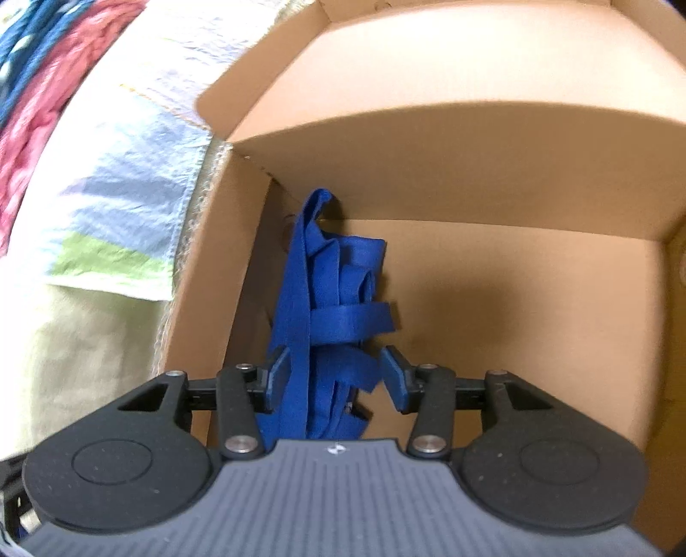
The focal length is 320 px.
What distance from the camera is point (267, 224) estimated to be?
22.3cm

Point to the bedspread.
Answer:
(107, 180)

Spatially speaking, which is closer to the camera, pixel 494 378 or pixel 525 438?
pixel 525 438

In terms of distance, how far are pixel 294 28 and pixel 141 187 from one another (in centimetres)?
20.9

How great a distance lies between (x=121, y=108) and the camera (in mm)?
230

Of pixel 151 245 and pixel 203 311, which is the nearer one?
pixel 203 311

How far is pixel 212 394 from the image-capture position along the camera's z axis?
0.088 metres

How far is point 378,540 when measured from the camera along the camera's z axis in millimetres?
34

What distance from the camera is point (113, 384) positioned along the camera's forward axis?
0.805ft

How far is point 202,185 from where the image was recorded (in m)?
0.324

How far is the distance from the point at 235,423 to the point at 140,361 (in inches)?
11.14

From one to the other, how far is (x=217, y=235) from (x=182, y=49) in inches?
10.51

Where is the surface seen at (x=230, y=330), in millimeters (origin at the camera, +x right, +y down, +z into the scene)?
(-70, 35, 201)

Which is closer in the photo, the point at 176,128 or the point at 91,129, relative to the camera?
the point at 91,129

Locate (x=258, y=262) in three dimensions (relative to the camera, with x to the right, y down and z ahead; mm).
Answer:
(-56, -12, 223)

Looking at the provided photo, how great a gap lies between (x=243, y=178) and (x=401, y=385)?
0.168 m

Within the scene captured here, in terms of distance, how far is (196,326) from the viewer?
0.590 feet

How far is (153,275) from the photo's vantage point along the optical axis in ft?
0.919
